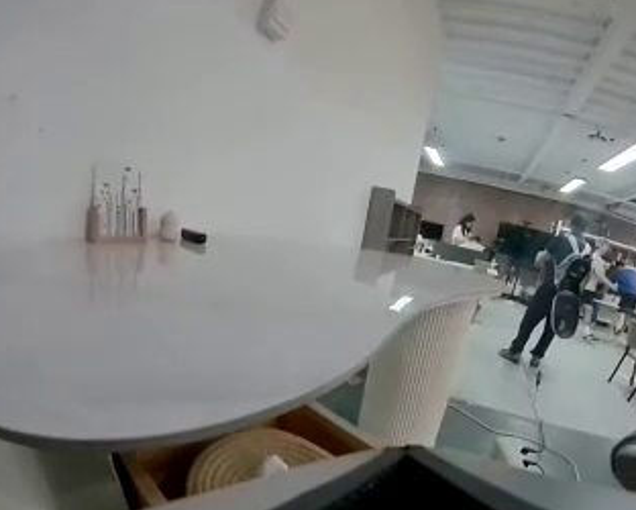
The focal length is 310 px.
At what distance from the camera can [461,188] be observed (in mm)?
4172

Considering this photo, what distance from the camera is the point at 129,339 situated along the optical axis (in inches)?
8.74

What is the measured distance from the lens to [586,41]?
4.927 ft

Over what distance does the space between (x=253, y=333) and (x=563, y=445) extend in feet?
5.088

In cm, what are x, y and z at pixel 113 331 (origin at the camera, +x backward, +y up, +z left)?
(-23.0, -5.5, 16.5)

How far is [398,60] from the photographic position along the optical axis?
1.494 meters

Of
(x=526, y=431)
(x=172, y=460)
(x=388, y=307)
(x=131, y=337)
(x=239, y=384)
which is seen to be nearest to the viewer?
(x=239, y=384)

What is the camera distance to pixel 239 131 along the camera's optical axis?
777 mm

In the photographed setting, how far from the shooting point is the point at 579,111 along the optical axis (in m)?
2.339

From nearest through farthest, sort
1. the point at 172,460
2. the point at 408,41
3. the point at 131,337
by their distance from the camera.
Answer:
the point at 131,337
the point at 172,460
the point at 408,41

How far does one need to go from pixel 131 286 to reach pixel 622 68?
10.440 feet

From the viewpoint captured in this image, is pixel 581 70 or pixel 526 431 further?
pixel 581 70

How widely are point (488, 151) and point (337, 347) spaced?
4581 millimetres

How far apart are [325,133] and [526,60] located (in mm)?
2330

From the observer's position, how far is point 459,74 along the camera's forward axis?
2739mm

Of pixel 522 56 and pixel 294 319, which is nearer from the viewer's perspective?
pixel 294 319

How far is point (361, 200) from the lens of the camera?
60.21 inches

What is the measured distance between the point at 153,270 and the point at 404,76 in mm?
1755

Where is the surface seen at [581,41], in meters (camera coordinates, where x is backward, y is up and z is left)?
(-1.528, 1.683, -1.777)

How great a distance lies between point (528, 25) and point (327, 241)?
7.218ft

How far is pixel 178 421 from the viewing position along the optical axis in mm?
146

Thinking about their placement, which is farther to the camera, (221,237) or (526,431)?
(526,431)

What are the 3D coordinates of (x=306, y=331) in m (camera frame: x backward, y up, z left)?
(-0.283, -0.070, 0.012)
